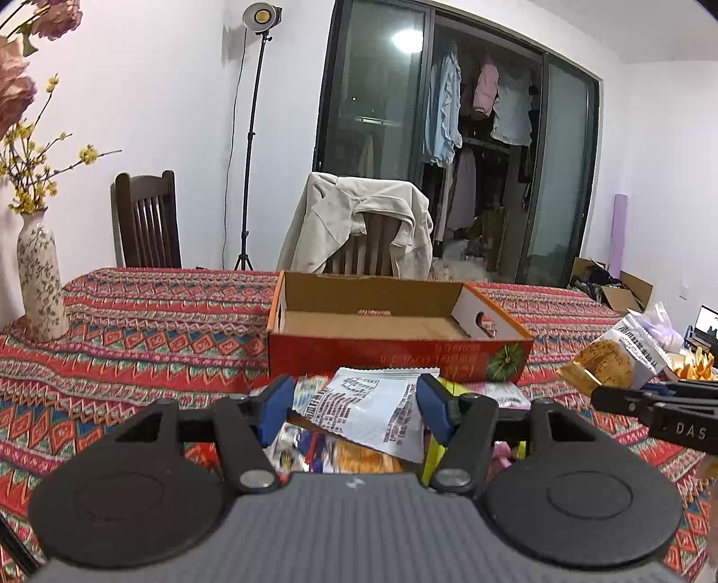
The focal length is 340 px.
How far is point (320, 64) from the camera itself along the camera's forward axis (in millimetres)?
1657

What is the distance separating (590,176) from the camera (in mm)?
2229

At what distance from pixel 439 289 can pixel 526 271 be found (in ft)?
7.907

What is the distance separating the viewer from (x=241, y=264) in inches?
73.54

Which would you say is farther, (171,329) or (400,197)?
(400,197)

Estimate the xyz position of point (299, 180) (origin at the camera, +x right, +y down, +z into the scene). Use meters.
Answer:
(-0.332, -0.691, 1.865)

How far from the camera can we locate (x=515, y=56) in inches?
83.26

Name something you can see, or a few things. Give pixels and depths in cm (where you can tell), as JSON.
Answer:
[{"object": "dark wooden chair", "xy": [146, 224], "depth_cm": 86.6}, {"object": "tripod", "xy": [251, 136], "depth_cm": 161.3}, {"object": "flowered vase", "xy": [41, 287]}, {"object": "flat snack packet", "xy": [375, 411]}, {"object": "open cardboard box", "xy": [395, 323], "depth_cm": 56.3}, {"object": "beige jacket", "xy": [355, 220], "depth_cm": 127.4}]

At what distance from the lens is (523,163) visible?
3.465 meters

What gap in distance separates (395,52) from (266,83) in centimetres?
89.2

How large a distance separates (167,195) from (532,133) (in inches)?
125.71

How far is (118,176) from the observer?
2.160ft

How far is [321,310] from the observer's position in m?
0.567

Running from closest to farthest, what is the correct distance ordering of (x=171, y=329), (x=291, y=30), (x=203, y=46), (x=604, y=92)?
1. (x=171, y=329)
2. (x=203, y=46)
3. (x=291, y=30)
4. (x=604, y=92)

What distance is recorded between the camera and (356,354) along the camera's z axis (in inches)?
13.76

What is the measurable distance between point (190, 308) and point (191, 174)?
1003mm

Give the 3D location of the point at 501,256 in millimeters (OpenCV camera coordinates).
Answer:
(1811, -515, 3896)

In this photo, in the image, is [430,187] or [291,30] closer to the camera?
[291,30]
